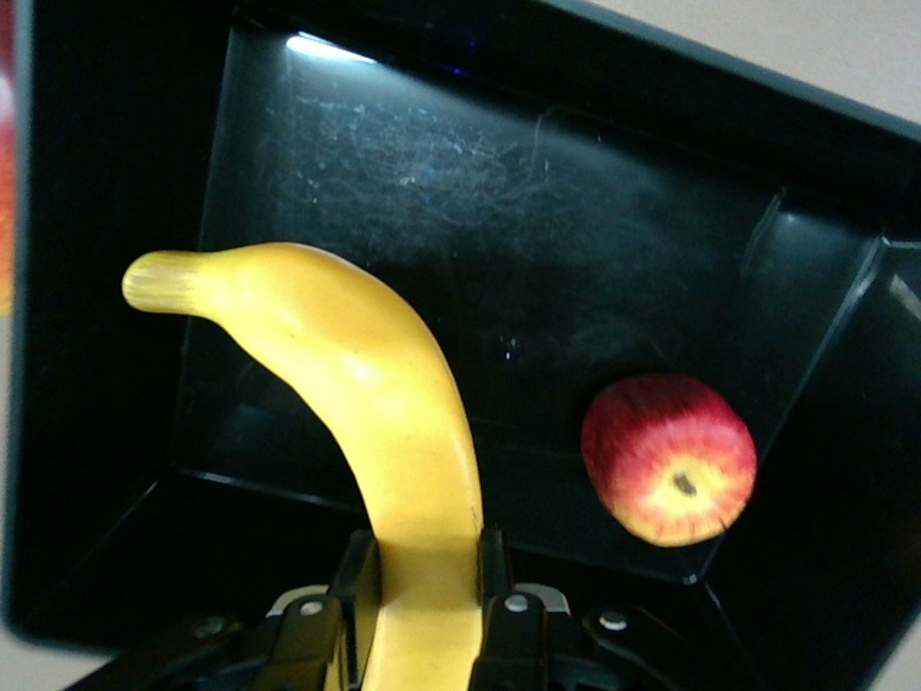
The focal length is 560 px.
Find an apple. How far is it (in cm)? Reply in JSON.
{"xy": [671, 458], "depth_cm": 22.2}
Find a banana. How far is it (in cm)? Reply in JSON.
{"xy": [377, 416], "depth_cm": 14.2}
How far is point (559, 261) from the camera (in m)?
0.25
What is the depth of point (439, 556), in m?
0.15
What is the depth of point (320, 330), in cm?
13.8
